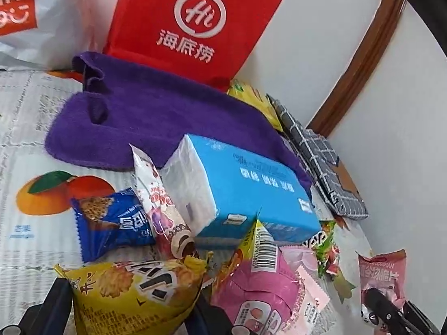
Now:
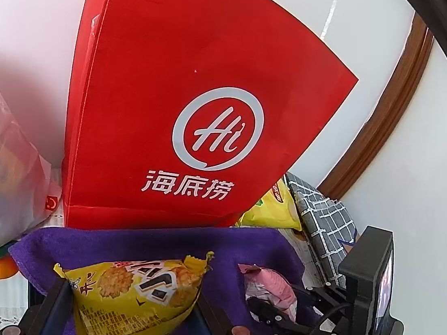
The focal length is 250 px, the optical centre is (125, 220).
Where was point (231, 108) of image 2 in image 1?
[205, 0]
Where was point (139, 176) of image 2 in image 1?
[155, 32]
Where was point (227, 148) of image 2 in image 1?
[206, 24]
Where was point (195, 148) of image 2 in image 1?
[187, 20]
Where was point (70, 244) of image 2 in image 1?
[110, 64]
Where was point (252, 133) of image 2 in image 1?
[220, 17]
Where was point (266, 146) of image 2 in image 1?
[231, 27]
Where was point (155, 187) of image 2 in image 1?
[165, 42]
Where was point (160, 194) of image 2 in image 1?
[168, 49]
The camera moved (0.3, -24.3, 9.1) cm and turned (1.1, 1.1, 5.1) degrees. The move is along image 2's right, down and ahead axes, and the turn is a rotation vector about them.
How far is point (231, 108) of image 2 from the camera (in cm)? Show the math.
In image 1: (205, 0)
Lens distortion: too large to triangulate
Depth by eye ≈ 16.2 cm
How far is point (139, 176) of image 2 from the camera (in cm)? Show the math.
In image 1: (155, 32)
Lens distortion: too large to triangulate
Depth by eye ≈ 21.2 cm
